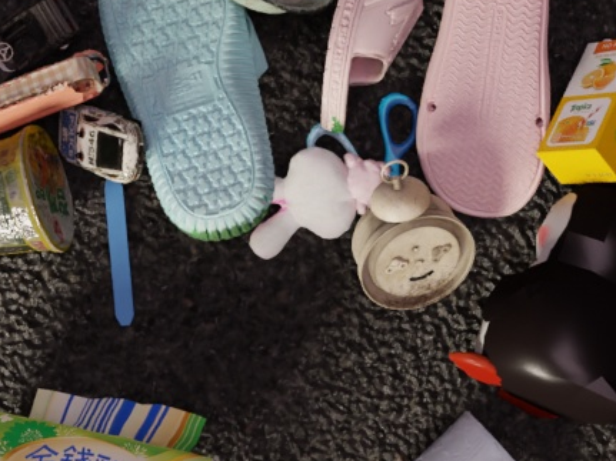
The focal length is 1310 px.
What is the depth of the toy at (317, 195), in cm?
104.0
